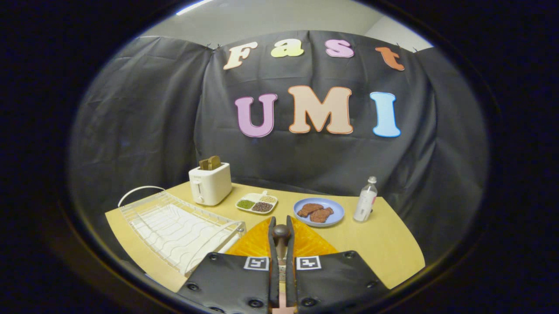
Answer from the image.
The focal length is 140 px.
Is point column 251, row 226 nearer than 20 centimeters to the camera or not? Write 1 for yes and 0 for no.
0
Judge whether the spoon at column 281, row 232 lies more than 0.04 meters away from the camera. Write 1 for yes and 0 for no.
1
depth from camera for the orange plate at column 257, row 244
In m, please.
approximately 0.087 meters
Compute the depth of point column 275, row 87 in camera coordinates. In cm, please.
approximately 74.2 centimeters
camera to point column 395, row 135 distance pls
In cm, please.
approximately 57.0 centimeters
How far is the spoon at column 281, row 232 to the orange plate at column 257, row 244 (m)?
approximately 0.023 meters
